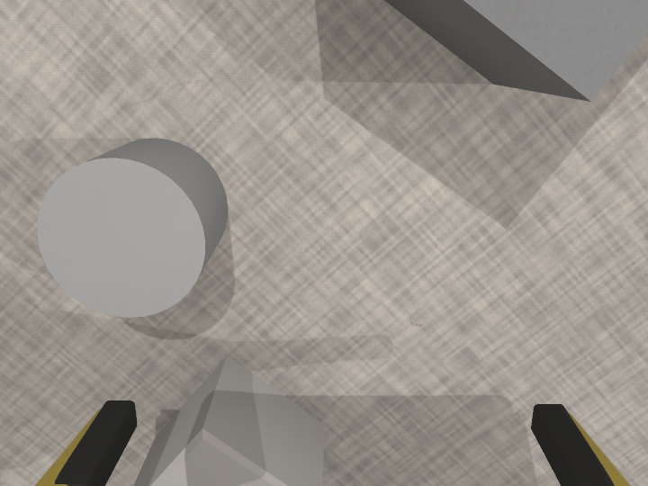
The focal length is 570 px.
Operator: In this picture, how far from the camera is the cylinder near column 132, row 227?
Robot: 12.0cm
Operator: Estimate how far point column 626, row 207 lies from the cylinder near column 132, row 227 in the physical scene.
Robot: 12.2cm
Operator: Am I right that point column 406, row 207 is closer to the camera than point column 14, row 430, or not?
Robot: yes
Operator: So how far is point column 406, row 207 from point column 418, row 265?
Robot: 1.7cm
Operator: Tell me how far into the scene point column 232, row 410 sits, measured from the camera.
Robot: 14.2cm
Operator: Along the viewing direction, how far away is point column 418, row 265?
Robot: 15.3cm
Operator: Please estimate how far point column 302, row 154 lies from point column 14, row 430.
Robot: 12.0cm
Operator: Give the depth of point column 626, row 207 relative to the camera.
Robot: 14.8cm
